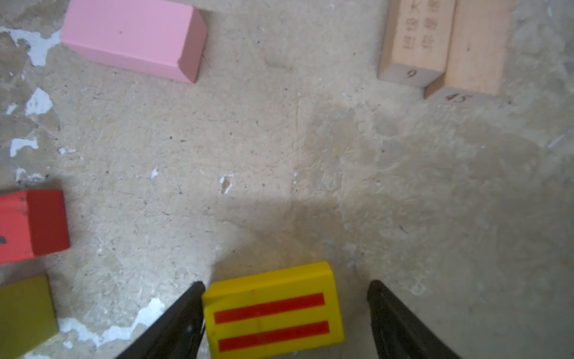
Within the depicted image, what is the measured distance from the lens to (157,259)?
102mm

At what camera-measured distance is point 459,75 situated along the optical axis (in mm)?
89

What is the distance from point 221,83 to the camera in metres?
0.106

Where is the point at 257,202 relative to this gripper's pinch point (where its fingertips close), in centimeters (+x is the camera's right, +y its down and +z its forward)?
(-1.4, -3.9, 0.8)

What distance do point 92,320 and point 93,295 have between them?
0.012m

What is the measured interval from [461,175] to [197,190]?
5.25 inches

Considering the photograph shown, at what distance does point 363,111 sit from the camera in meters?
0.103

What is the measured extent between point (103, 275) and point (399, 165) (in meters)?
0.159

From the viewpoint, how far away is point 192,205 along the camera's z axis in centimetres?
10.3

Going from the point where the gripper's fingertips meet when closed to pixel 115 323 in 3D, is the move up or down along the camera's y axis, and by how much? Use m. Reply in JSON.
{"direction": "down", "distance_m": 0.018}

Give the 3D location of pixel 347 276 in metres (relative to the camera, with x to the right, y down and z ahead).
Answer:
(0.030, 0.045, 0.099)

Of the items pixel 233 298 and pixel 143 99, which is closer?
pixel 233 298

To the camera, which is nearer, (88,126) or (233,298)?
(233,298)

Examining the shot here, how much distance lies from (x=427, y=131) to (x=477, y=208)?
0.043m

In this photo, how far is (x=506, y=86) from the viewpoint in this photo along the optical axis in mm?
102

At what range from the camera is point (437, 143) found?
101 millimetres

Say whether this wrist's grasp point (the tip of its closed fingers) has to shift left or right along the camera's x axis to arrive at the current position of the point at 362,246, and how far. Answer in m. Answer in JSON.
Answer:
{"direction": "right", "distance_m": 0.039}

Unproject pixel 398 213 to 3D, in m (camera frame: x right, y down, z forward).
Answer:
(0.055, 0.016, 0.100)

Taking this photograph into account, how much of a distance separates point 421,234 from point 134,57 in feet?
0.519

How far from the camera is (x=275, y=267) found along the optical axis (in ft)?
0.331

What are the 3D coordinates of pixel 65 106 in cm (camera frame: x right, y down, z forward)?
(-11.9, -3.6, 10.9)

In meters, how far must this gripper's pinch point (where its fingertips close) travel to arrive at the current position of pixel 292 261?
0.014

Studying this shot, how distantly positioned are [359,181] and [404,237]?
0.110 ft

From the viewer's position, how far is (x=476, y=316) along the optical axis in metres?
0.097
